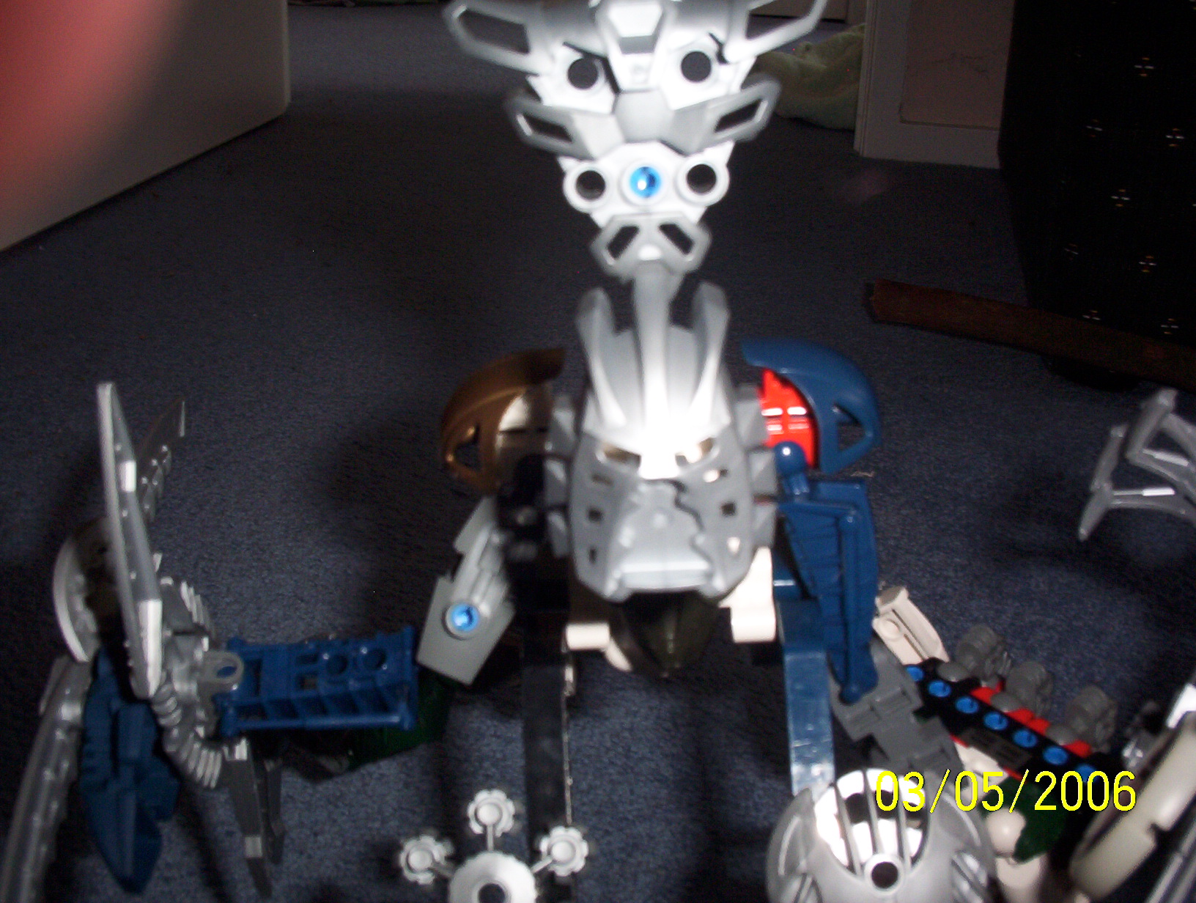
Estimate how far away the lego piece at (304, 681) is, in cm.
28.1
